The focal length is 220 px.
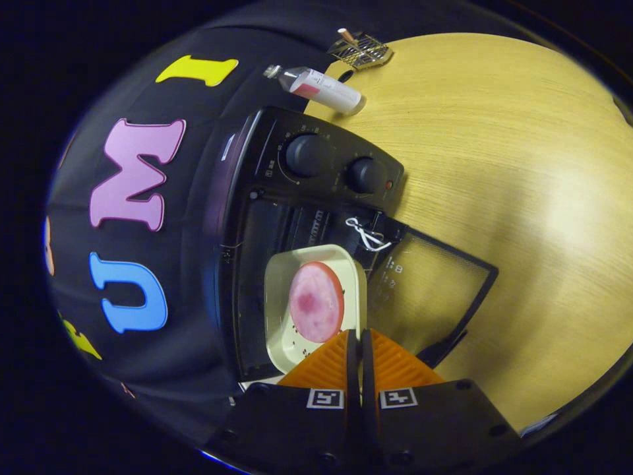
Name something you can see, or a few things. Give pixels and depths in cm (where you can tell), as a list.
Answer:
- table (523, 198): 13.1 cm
- small wire rack (359, 51)
- white cord (367, 239)
- bottle (318, 88): 26.3 cm
- tray (281, 289): 21.8 cm
- food (316, 301): 17.9 cm

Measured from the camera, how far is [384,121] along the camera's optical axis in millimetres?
271

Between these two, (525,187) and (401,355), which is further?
(525,187)

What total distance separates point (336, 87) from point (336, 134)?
220mm

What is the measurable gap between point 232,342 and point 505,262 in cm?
28.1

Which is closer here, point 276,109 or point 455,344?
point 276,109

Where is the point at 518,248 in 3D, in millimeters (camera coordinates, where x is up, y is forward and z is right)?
(-9, 136, 187)

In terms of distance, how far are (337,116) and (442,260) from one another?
35.5cm

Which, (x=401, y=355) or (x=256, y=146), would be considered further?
(x=256, y=146)

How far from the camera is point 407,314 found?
0.753 feet

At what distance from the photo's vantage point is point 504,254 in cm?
14.9

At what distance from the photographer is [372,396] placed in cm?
6.2

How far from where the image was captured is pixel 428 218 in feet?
0.72

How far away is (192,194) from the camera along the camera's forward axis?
0.58 meters

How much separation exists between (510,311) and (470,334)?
0.176 ft

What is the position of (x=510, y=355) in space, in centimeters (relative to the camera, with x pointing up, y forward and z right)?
(-14.0, 11.8, 18.9)

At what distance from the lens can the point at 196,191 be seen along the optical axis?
58.1cm

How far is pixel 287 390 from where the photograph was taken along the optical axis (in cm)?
6.5
